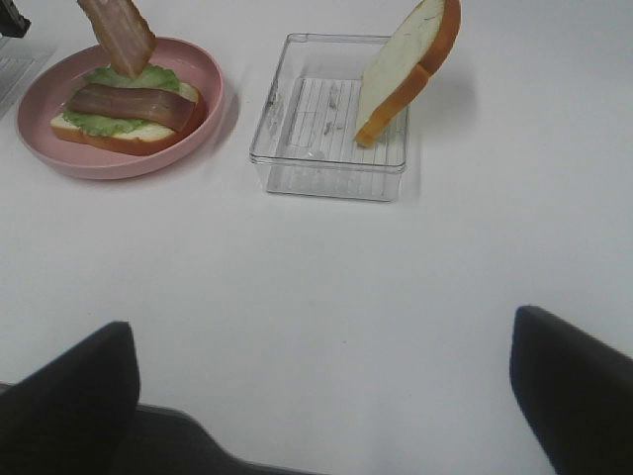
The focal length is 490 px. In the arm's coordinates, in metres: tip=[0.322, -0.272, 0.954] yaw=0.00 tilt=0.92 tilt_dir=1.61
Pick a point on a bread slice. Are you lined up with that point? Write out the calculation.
Bread slice: pixel (416, 49)
Going straight down, the gripper lands at: (328, 458)
Error right in the image ≈ 0.081 m
Error up in the image ≈ 0.301 m
Image right, in the arm's axes = (cos(yaw), sin(yaw)) = (cos(0.00), sin(0.00)) = (1.000, 0.000)
Image up, in the arm's axes = (-sin(yaw), cos(yaw)) = (0.000, 1.000)
Move = error right × image right + error up × image up = 0.081 × (1.000, 0.000) + 0.301 × (0.000, 1.000) = (0.081, 0.301) m
Target = tip + move = (0.322, -0.272) + (0.081, 0.301) = (0.403, 0.029) m
Length of the move = √(0.081² + 0.301²) = 0.312 m
Lined up (within 0.02 m)? 0.312 ≥ 0.02, so no
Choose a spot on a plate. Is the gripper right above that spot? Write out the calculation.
Plate: pixel (80, 160)
Going straight down, the gripper lands at: (328, 458)
Error right in the image ≈ -0.233 m
Error up in the image ≈ 0.266 m
Image right, in the arm's axes = (cos(yaw), sin(yaw)) = (cos(0.00), sin(0.00)) = (1.000, 0.000)
Image up, in the arm's axes = (-sin(yaw), cos(yaw)) = (0.000, 1.000)
Move = error right × image right + error up × image up = -0.233 × (1.000, 0.000) + 0.266 × (0.000, 1.000) = (-0.233, 0.266) m
Target = tip + move = (0.322, -0.272) + (-0.233, 0.266) = (0.089, -0.006) m
Length of the move = √((-0.233)² + 0.266²) = 0.354 m
Lined up (within 0.02 m)? 0.354 ≥ 0.02, so no
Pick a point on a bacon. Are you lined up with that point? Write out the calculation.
Bacon: pixel (122, 30)
Going straight down, the gripper lands at: (328, 458)
Error right in the image ≈ -0.167 m
Error up in the image ≈ 0.325 m
Image right, in the arm's axes = (cos(yaw), sin(yaw)) = (cos(0.00), sin(0.00)) = (1.000, 0.000)
Image up, in the arm's axes = (-sin(yaw), cos(yaw)) = (0.000, 1.000)
Move = error right × image right + error up × image up = -0.167 × (1.000, 0.000) + 0.325 × (0.000, 1.000) = (-0.167, 0.325) m
Target = tip + move = (0.322, -0.272) + (-0.167, 0.325) = (0.155, 0.053) m
Length of the move = √((-0.167)² + 0.325²) = 0.365 m
Lined up (within 0.02 m)? 0.365 ≥ 0.02, so no
